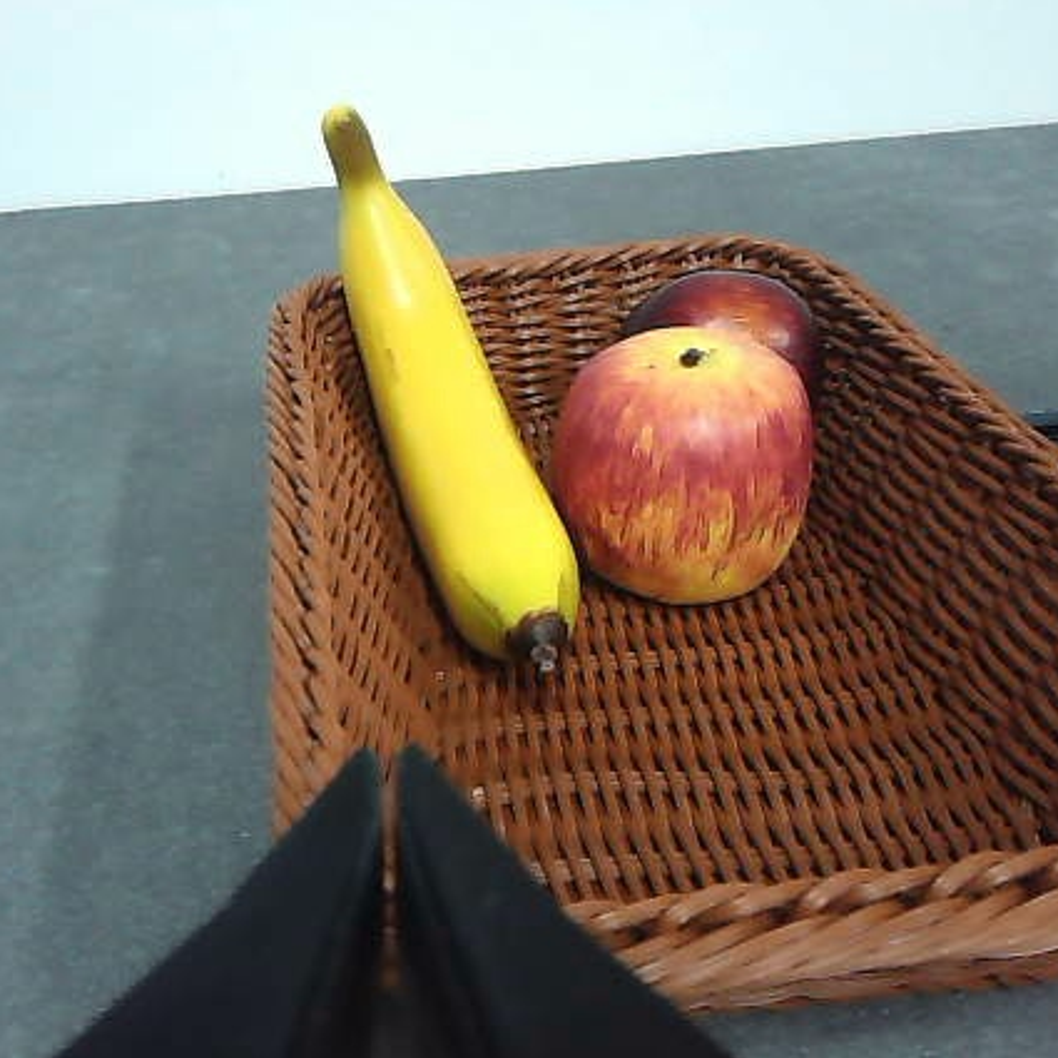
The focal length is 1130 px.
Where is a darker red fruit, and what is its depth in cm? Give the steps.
Position in the image: (725, 299)
Edge pixels: (655, 293), (815, 338)
Size in the image = √((815 − 655)² + (338 − 293)²) = 166 px
Real size ≈ 5.1 cm
Depth = focal length × real size / size in the image = 1130 × 5.1 / 166 = 34.7 cm
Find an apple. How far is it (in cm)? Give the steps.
Position in the image: (683, 466)
Edge pixels: (682, 327), (682, 603)
Size in the image = 603 − 327 = 276 px
Real size ≈ 7.7 cm
Depth = focal length × real size / size in the image = 1130 × 7.7 / 276 = 31.5 cm
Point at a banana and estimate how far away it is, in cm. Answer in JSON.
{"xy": [446, 409], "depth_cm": 32.6}
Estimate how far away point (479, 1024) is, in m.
0.074
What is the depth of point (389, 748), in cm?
24.9
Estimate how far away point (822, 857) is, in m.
0.248
